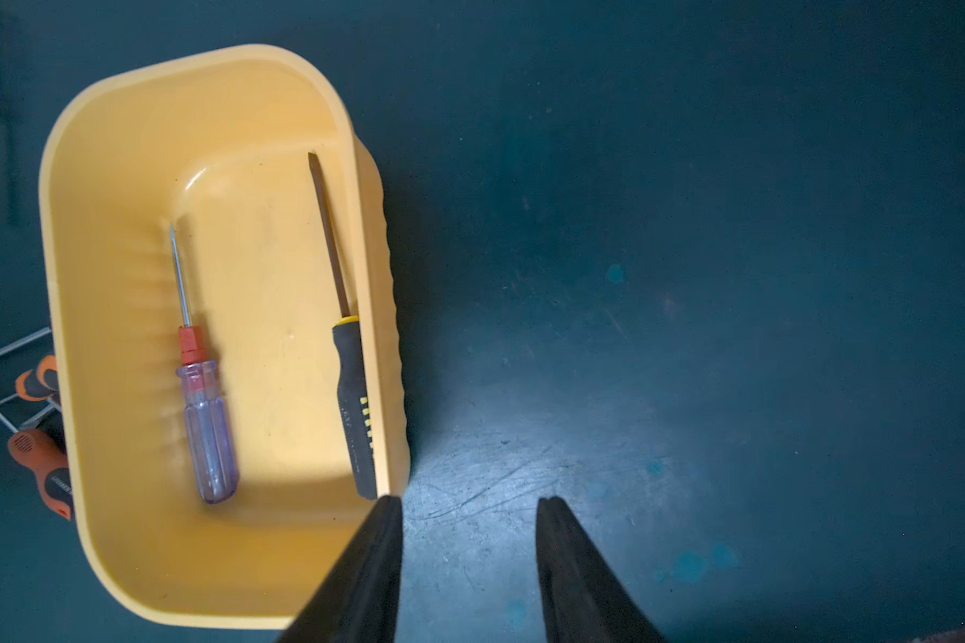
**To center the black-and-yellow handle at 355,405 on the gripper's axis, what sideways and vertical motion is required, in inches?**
2.4 inches left and 1.7 inches down

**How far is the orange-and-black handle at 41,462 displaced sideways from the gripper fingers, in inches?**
10.8 inches left

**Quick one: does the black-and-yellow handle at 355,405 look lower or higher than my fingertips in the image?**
higher

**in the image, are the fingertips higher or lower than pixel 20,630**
higher

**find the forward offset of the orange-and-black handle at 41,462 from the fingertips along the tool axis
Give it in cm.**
10.6 centimeters

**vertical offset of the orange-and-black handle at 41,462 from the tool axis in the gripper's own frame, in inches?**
3.8 inches down

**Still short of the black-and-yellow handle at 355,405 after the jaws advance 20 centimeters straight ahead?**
no

